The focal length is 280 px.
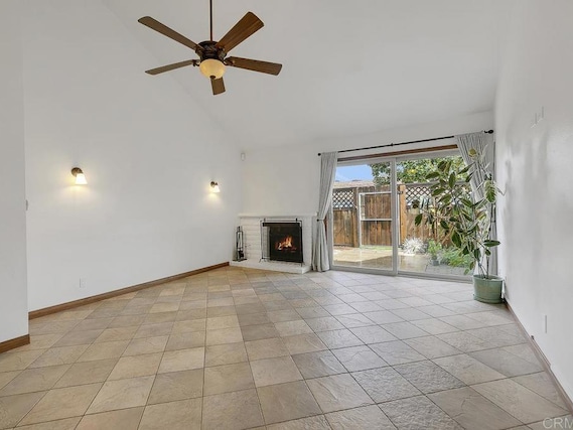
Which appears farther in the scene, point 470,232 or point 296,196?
point 296,196

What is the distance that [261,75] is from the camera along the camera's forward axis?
4.59 m

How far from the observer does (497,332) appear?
285 centimetres

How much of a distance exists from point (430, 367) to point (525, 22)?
10.0 feet

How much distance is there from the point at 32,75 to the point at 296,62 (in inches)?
132

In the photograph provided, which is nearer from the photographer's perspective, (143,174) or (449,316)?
(449,316)

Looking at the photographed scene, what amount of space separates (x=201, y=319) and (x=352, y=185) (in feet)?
12.7

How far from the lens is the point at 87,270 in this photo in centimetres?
370

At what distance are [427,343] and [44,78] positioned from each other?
5.06 m

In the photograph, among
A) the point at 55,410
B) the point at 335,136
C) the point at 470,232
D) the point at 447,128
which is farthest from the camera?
the point at 335,136

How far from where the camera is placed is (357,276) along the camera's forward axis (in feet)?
17.2

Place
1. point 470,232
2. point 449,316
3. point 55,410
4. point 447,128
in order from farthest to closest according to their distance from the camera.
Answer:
1. point 447,128
2. point 470,232
3. point 449,316
4. point 55,410

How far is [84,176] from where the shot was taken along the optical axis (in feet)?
11.9

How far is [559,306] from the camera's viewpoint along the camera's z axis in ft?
6.48

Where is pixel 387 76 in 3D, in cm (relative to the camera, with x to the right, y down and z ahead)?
(144, -200, 416)

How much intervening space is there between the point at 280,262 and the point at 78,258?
363cm

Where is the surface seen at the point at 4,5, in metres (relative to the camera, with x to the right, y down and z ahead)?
(-2.56, -1.90, 2.44)

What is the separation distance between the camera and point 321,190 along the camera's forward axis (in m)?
5.75

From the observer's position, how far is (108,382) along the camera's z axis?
1.97 m

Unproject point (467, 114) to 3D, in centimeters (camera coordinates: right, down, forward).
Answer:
(281, -157, 455)

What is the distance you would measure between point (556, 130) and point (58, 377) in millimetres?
3905

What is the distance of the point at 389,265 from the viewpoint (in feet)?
17.7

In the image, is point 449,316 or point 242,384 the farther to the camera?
point 449,316
